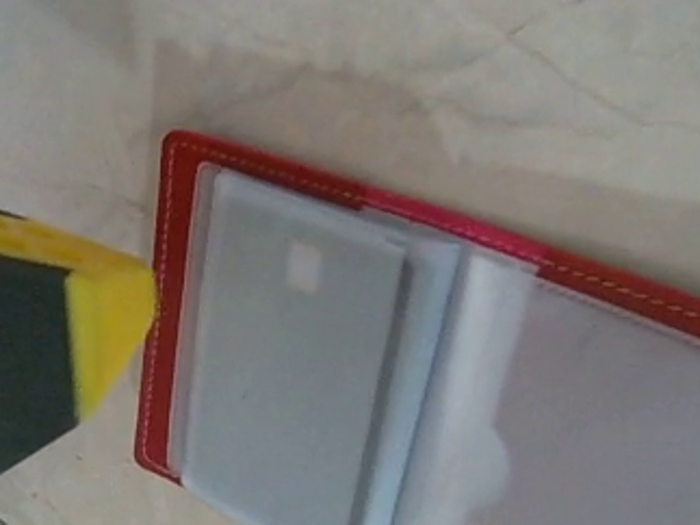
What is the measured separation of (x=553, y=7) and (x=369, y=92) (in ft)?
0.140

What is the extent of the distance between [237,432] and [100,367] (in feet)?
0.184

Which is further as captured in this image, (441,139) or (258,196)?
(258,196)

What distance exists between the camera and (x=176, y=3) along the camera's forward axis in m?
0.215

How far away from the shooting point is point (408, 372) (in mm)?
189

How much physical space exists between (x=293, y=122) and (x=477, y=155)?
0.154 ft

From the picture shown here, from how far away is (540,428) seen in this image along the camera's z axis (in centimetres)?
18.4

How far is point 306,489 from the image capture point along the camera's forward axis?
0.697 feet

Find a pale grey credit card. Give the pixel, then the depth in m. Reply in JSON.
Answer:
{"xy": [293, 363], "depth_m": 0.207}

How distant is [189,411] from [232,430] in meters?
0.020

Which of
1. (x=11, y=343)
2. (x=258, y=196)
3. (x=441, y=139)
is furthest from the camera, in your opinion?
(x=258, y=196)

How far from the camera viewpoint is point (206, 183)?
219 millimetres

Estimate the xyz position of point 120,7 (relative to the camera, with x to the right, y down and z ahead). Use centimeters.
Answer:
(-6.2, -6.9, 22.5)

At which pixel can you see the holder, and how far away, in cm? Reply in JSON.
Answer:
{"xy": [499, 395], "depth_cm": 18.5}

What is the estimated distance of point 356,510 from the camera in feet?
0.677

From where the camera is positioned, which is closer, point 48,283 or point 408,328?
point 48,283

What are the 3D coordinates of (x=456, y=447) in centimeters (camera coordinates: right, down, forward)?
(2.3, 4.1, 19.0)

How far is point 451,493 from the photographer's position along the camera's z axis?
194 mm

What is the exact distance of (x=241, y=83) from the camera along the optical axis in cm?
20.9
